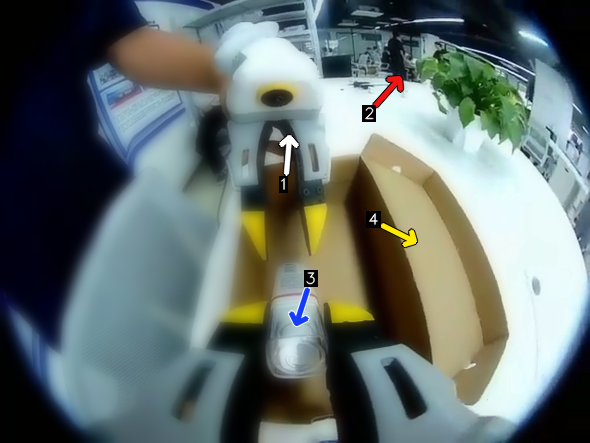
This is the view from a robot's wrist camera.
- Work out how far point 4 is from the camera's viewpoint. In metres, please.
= 0.168
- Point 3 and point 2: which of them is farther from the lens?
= point 2
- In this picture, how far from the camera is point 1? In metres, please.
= 0.176
